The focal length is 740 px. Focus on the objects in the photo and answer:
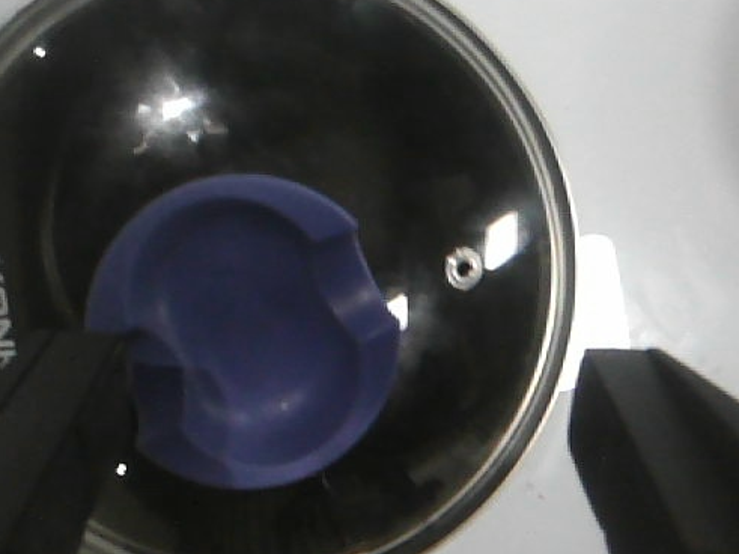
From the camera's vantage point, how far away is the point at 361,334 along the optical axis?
0.144 m

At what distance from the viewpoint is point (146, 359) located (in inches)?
5.59

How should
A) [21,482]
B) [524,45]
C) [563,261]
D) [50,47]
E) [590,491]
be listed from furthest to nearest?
[524,45]
[563,261]
[50,47]
[590,491]
[21,482]

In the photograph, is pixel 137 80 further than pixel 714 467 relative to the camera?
Yes

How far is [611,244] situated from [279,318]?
18.7 cm

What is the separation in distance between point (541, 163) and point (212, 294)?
0.094m

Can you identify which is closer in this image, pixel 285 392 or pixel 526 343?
pixel 285 392

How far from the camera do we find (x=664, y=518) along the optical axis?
0.081m

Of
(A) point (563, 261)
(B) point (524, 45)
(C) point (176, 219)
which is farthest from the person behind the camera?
(B) point (524, 45)

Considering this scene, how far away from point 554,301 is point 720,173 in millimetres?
139

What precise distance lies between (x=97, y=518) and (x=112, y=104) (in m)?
0.106

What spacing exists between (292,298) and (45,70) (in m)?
0.085

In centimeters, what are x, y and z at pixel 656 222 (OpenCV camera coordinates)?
(11.3, -2.2, 29.4)

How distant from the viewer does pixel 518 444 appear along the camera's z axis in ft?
0.667

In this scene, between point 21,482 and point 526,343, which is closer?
point 21,482

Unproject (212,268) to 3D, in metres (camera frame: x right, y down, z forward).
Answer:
(-0.030, -0.002, 0.143)

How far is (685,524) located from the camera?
7.8cm

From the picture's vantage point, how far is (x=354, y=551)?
0.681 ft

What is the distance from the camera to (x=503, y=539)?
12.22 inches

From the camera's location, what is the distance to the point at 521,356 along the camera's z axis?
0.201 m

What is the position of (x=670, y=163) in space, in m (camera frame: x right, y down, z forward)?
(0.118, -0.045, 0.290)

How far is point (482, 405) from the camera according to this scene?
20.5 cm

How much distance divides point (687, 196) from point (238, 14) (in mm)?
198
